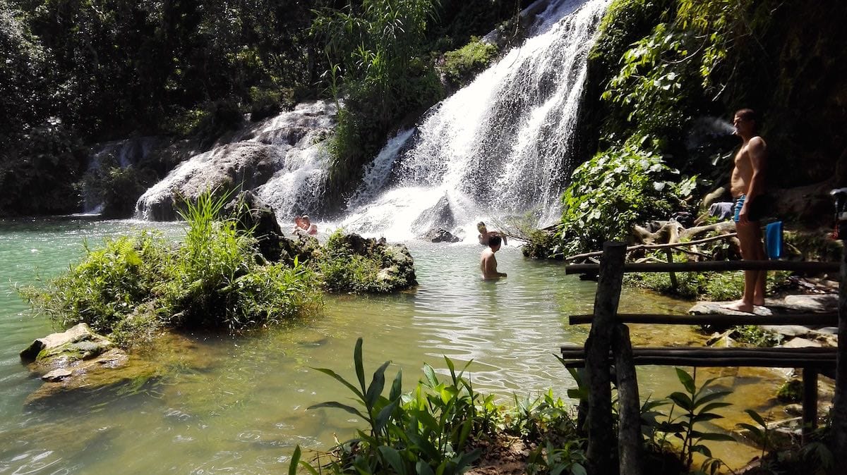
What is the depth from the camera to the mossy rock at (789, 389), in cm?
338.7
